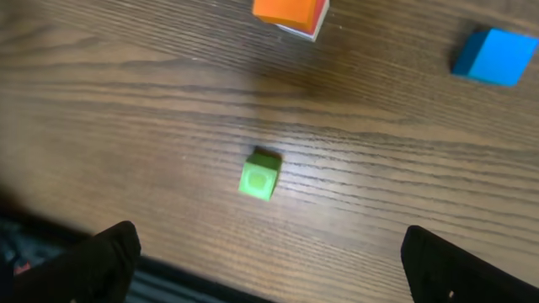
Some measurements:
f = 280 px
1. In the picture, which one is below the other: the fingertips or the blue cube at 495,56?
The fingertips.
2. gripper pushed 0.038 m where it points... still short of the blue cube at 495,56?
Yes.
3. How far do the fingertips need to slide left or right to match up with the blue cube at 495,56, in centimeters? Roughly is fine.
13 cm to the right.
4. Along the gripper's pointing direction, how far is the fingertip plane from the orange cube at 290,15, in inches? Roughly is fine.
3 in.
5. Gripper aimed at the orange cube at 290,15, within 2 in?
No.
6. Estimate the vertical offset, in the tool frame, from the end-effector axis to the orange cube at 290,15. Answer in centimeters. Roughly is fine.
7 cm up.
